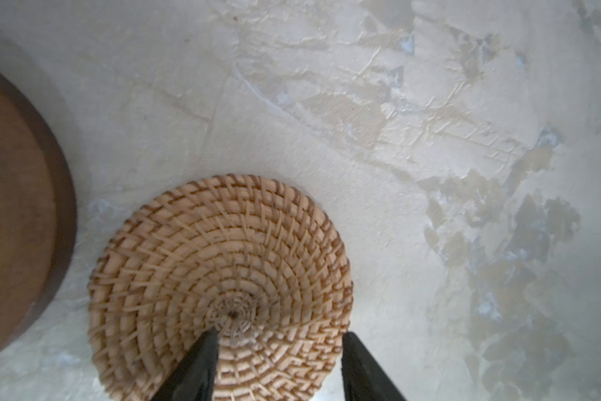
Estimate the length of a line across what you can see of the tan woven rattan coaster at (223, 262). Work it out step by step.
Physical size ≈ 10.6 cm
Edges: (90, 302), (352, 302)
Size in pixels = 352 - 90 = 262 px
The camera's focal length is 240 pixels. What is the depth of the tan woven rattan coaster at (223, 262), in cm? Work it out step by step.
Distance from the camera = focal length · physical size / size in pixels = 240 · 10.6 / 262 = 9.7 cm
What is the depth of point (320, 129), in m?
0.107
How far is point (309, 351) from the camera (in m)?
0.108
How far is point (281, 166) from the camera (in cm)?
10.4
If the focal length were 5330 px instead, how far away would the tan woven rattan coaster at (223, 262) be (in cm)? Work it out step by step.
Distance from the camera = focal length · physical size / size in pixels = 5330 · 10.6 / 262 = 215.6 cm
